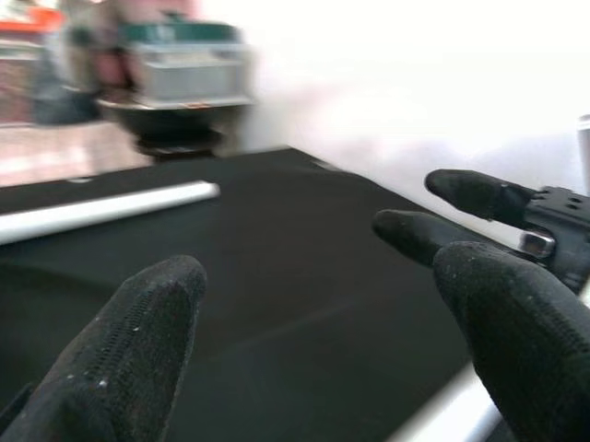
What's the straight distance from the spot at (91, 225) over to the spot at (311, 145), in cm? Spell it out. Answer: fifty-three centimetres
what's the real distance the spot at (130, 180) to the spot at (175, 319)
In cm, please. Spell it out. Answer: seventy-seven centimetres
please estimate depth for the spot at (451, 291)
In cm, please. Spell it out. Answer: nine centimetres
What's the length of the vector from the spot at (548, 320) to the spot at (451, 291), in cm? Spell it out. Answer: three centimetres
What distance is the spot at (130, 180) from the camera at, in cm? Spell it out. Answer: seventy-seven centimetres
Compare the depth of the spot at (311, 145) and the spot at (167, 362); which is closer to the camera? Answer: the spot at (167, 362)
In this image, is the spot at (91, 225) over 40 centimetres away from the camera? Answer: yes
